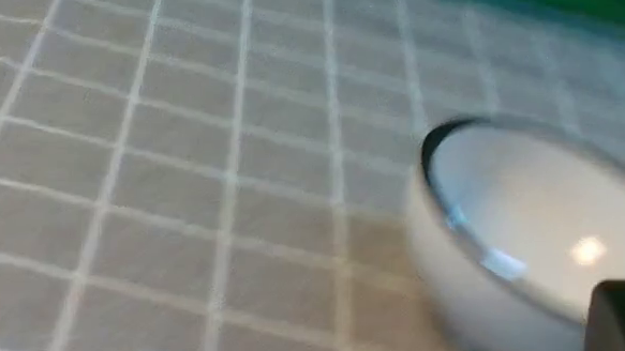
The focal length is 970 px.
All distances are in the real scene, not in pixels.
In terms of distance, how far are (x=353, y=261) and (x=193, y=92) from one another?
0.114 metres

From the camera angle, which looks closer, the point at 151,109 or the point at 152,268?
the point at 152,268

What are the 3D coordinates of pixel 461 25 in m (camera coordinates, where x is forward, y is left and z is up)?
(0.594, -0.092, 0.093)

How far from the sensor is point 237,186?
0.392 metres

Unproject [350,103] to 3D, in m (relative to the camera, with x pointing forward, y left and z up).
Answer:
(0.477, -0.019, 0.036)

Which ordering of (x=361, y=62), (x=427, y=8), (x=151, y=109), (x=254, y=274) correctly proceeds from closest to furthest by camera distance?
(x=254, y=274) → (x=151, y=109) → (x=361, y=62) → (x=427, y=8)

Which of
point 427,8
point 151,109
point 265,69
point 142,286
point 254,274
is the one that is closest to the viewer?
point 142,286

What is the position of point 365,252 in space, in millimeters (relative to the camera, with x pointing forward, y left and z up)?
(388, -21, -30)

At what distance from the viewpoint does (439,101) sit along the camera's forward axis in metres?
0.509

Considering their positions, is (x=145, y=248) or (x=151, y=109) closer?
(x=145, y=248)

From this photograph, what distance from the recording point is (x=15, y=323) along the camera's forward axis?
11.70 inches

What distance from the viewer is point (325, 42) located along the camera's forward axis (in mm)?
519

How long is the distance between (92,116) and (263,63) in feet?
0.364

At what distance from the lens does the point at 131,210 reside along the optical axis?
35.8cm

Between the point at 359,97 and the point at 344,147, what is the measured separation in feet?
0.159

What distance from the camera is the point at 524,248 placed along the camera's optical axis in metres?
0.388

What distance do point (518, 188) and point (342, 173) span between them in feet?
0.249

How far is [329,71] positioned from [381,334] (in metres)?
0.180

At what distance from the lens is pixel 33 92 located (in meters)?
0.394

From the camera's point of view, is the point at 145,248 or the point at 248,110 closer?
the point at 145,248

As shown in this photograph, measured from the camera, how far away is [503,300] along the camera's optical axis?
315 mm

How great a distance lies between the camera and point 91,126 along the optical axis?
0.389 meters

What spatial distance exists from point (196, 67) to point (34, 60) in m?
0.077
